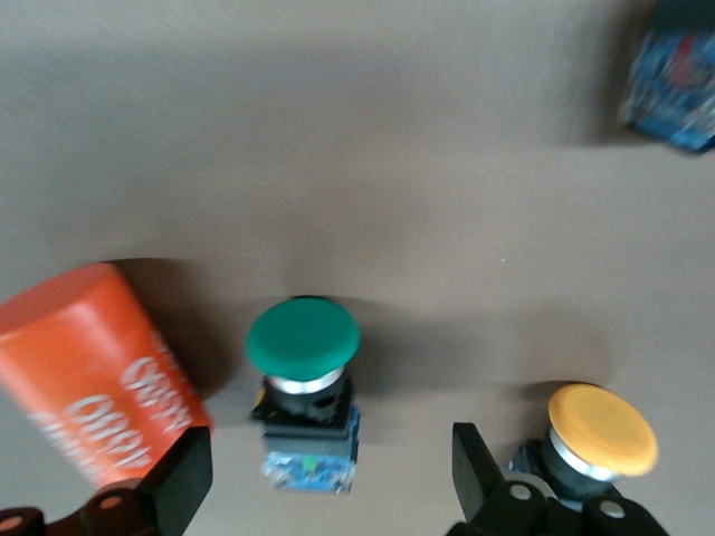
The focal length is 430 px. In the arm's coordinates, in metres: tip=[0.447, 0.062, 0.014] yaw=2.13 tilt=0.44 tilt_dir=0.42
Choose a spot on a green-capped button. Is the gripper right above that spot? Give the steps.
Green-capped button: at (305, 385)
Going straight down, the gripper lands at: (333, 436)
Error right in the image ≈ -0.008 m
Error up in the image ≈ 0.031 m
Image right, in the arm's axes = (cos(yaw), sin(yaw)) = (cos(2.13), sin(2.13)) = (-0.531, 0.848)
Image up, in the arm's axes = (-sin(yaw), cos(yaw)) = (-0.848, -0.531)
Move = error right × image right + error up × image up = -0.008 × (-0.531, 0.848) + 0.031 × (-0.848, -0.531) = (-0.022, -0.023) m
Target = tip + move = (0.447, 0.062) + (-0.022, -0.023) = (0.425, 0.039) m
Length of the move = √((-0.022)² + (-0.023)²) = 0.032 m
Lined up (within 0.02 m)? 0.032 ≥ 0.02, so no
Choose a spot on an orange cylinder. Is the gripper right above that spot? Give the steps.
Orange cylinder: at (94, 375)
Going straight down, the gripper lands at: (333, 436)
Error right in the image ≈ -0.074 m
Error up in the image ≈ 0.039 m
Image right, in the arm's axes = (cos(yaw), sin(yaw)) = (cos(2.13), sin(2.13)) = (-0.531, 0.848)
Image up, in the arm's axes = (-sin(yaw), cos(yaw)) = (-0.848, -0.531)
Move = error right × image right + error up × image up = -0.074 × (-0.531, 0.848) + 0.039 × (-0.848, -0.531) = (0.006, -0.083) m
Target = tip + move = (0.447, 0.062) + (0.006, -0.083) = (0.453, -0.021) m
Length of the move = √(0.006² + (-0.083)²) = 0.083 m
Lined up (within 0.02 m)? 0.083 ≥ 0.02, so no
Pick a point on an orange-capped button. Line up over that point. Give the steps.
Orange-capped button: at (599, 437)
Going straight down, the gripper lands at: (333, 436)
Error right in the image ≈ 0.098 m
Error up in the image ≈ 0.002 m
Image right, in the arm's axes = (cos(yaw), sin(yaw)) = (cos(2.13), sin(2.13)) = (-0.531, 0.848)
Image up, in the arm's axes = (-sin(yaw), cos(yaw)) = (-0.848, -0.531)
Move = error right × image right + error up × image up = 0.098 × (-0.531, 0.848) + 0.002 × (-0.848, -0.531) = (-0.054, 0.082) m
Target = tip + move = (0.447, 0.062) + (-0.054, 0.082) = (0.393, 0.144) m
Length of the move = √((-0.054)² + 0.082²) = 0.098 m
Lined up already (within 0.02 m)? 0.098 ≥ 0.02, so no
